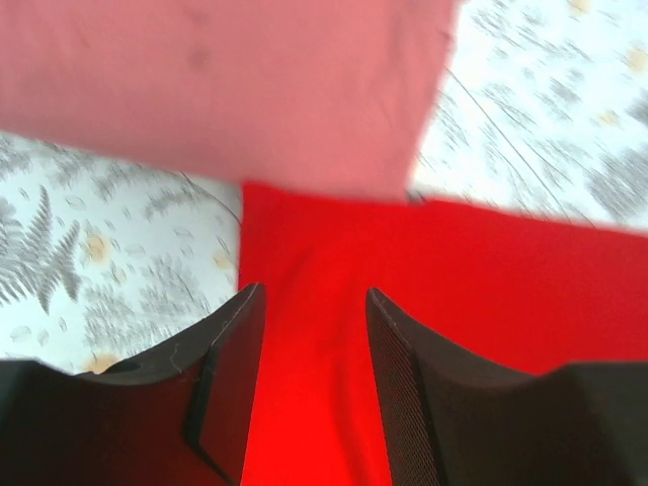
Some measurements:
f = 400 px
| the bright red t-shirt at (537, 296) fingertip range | 217 millimeters |
